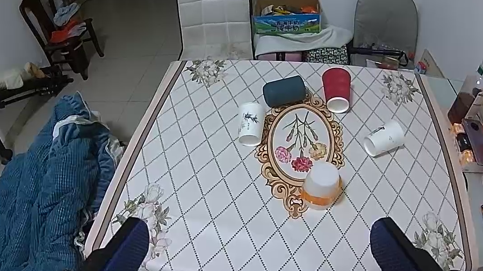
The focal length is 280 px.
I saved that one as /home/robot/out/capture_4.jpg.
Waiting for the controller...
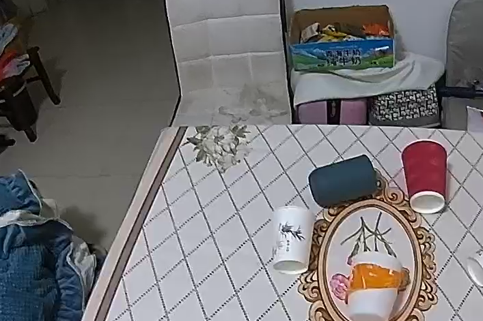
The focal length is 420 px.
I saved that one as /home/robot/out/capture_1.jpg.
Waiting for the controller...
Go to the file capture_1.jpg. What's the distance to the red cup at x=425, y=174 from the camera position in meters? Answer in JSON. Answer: {"result_m": 0.670}
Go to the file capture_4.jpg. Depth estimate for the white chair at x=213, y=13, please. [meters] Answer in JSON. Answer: {"result_m": 1.375}
